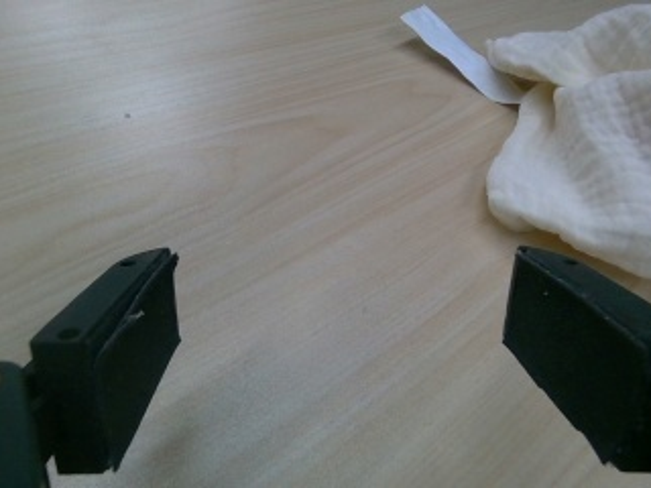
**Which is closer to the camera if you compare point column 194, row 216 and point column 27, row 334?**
point column 27, row 334

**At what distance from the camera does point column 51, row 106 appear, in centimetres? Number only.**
19.2

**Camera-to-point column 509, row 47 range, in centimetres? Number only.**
28.3

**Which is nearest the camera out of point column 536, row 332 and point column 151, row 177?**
point column 536, row 332

